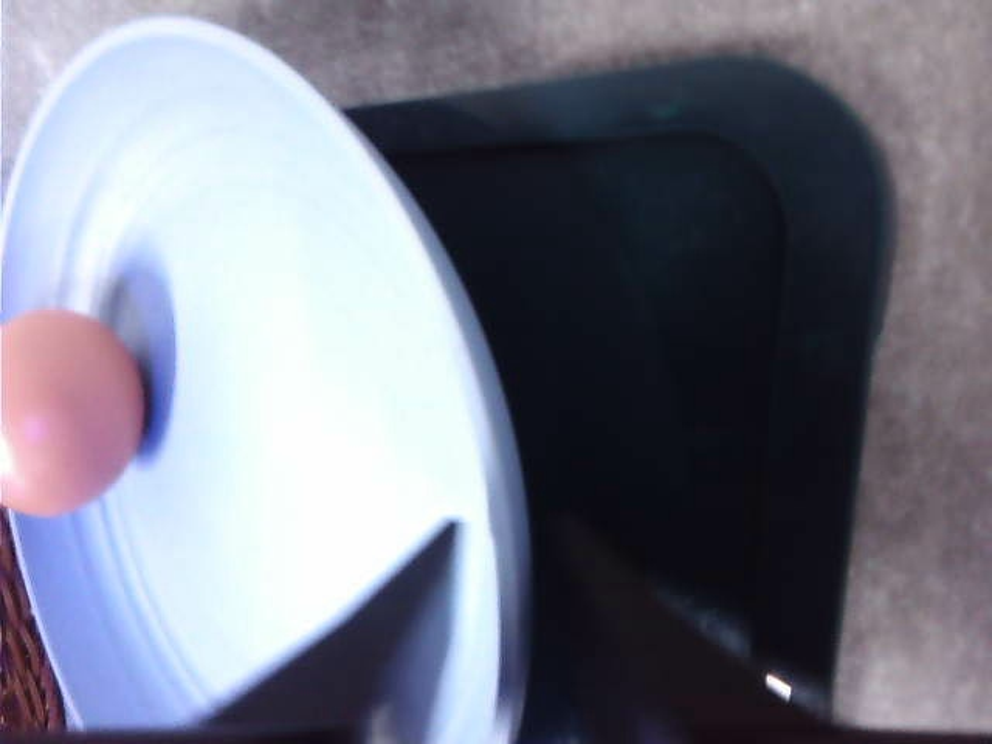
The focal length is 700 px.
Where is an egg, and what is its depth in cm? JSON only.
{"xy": [62, 409], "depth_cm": 17.9}
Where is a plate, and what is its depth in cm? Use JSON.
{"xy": [312, 389], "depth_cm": 15.3}
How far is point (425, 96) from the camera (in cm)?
13.4
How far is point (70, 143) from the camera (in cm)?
17.0
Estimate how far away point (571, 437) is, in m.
0.124
